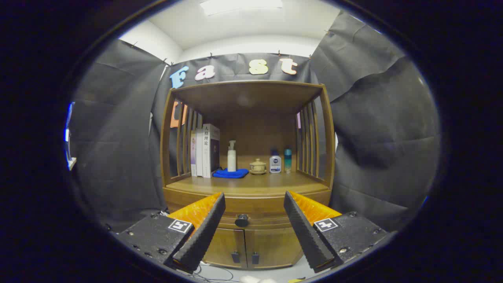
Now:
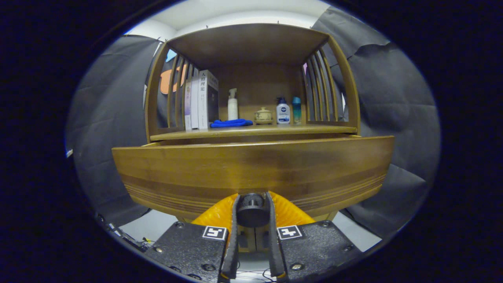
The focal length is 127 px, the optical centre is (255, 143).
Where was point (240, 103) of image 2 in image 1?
[238, 152]
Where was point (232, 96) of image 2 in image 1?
[231, 148]
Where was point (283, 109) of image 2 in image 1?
[275, 160]
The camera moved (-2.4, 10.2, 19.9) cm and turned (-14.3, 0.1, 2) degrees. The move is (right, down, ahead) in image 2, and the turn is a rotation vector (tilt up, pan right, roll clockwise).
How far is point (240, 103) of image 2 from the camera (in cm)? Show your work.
Match in image 1: (238, 152)
Lens distortion: too large to triangulate
Depth ~ 60.7 cm
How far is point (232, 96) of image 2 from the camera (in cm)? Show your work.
Match in image 1: (231, 148)
Lens distortion: too large to triangulate
Depth ~ 54.2 cm
